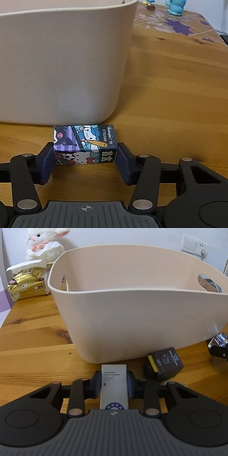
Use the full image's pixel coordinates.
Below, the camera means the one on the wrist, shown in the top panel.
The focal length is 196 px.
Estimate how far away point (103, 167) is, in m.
0.152
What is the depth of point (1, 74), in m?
0.124
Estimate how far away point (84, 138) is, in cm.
13.4
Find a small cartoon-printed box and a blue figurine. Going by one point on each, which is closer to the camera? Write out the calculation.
Small cartoon-printed box: pixel (85, 144), depth ≈ 13.0 cm
Blue figurine: pixel (175, 2), depth ≈ 39.6 cm
Depths: 13.0 < 39.6
Closer to the camera: small cartoon-printed box
